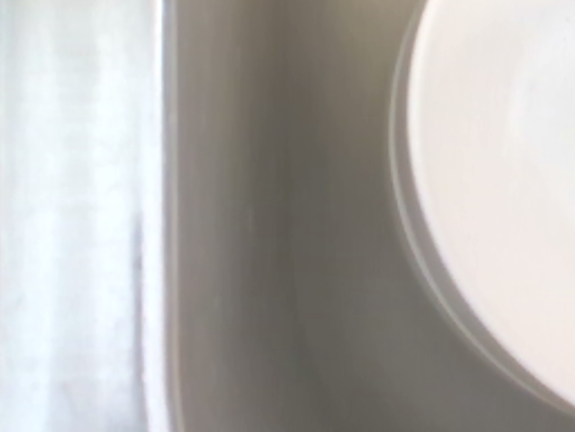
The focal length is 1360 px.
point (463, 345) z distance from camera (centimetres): 41.4
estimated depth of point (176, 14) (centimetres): 22.8
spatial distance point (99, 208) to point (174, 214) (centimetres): 1.2
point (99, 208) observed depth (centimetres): 22.3
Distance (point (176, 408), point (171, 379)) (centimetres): 0.5
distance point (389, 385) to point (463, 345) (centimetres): 2.5
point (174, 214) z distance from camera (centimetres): 22.5
